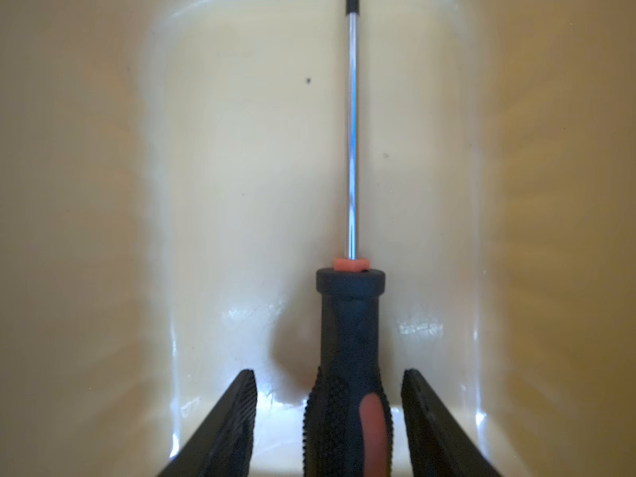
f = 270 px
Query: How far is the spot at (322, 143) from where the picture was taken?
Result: It's roughly 113 mm from the lens.
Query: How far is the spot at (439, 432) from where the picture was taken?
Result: It's roughly 68 mm from the lens.
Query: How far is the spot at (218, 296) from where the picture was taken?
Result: It's roughly 121 mm from the lens.
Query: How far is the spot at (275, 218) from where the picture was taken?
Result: It's roughly 116 mm from the lens.
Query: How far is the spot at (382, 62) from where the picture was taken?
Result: It's roughly 108 mm from the lens.
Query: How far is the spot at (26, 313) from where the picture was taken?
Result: It's roughly 83 mm from the lens.
